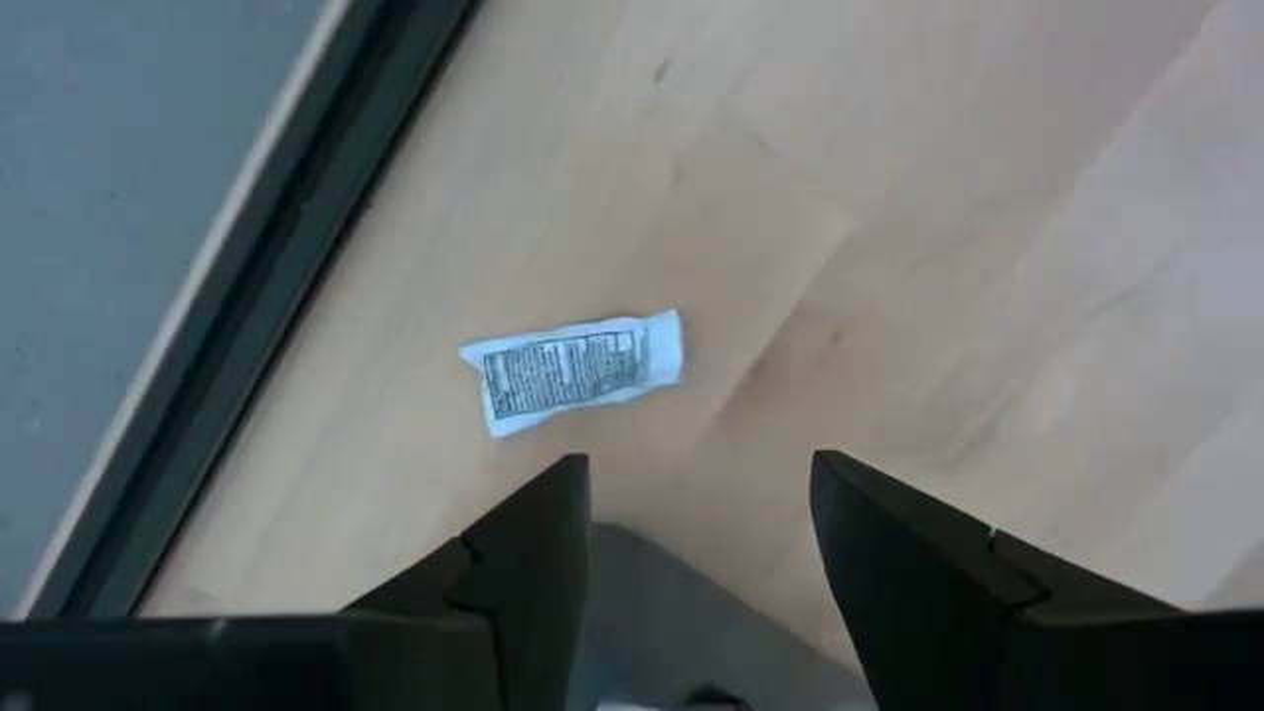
Would a ruler show the packet as wider than 1 cm? Answer yes or no.
Answer:
Yes.
Report the longest visible dimension of the packet. Answer in a sentence.
Answer:
The estimated length of the packet is 5.8 cm.
Guess how far the packet is from the lens. Answer in a sentence.
Answer:
The z-distance from the camera to the packet is 17.7 cm.
